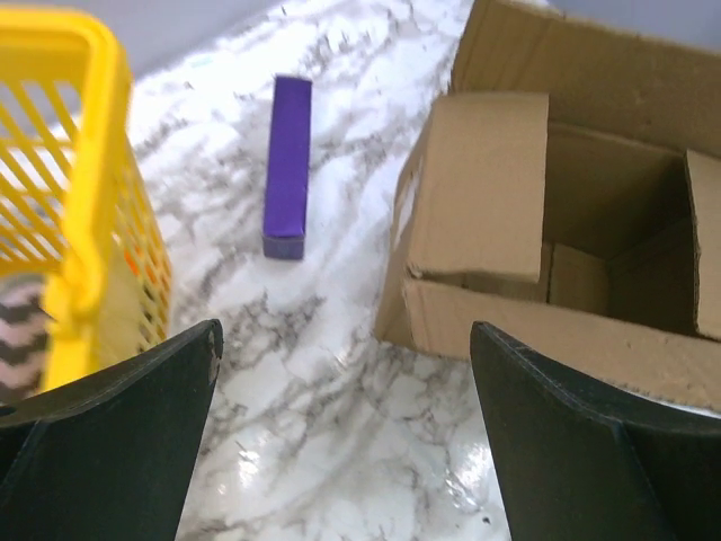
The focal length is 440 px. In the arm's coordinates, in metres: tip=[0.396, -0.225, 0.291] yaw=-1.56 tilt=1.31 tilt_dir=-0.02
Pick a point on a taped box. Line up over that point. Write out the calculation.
Taped box: at (557, 214)
Spot straight below the gripper: (322, 421)
Gap right in the picture ≈ 0.216 m
Gap up in the picture ≈ 0.183 m
Picture right, in the arm's axes = (cos(yaw), sin(yaw)) = (cos(-1.56), sin(-1.56)) = (0.011, -1.000)
Picture up, in the arm's axes = (-sin(yaw), cos(yaw)) = (1.000, 0.011)
Move = gap right · picture right + gap up · picture up = 0.216 · (0.011, -1.000) + 0.183 · (1.000, 0.011) = (0.185, -0.214) m
Target = tip + move = (0.396, -0.225) + (0.185, -0.214) = (0.581, -0.439) m
Length of the move = √(0.185² + (-0.214)²) = 0.283 m
Lined up before moving (within 0.02 m)? 0.283 ≥ 0.02, so no
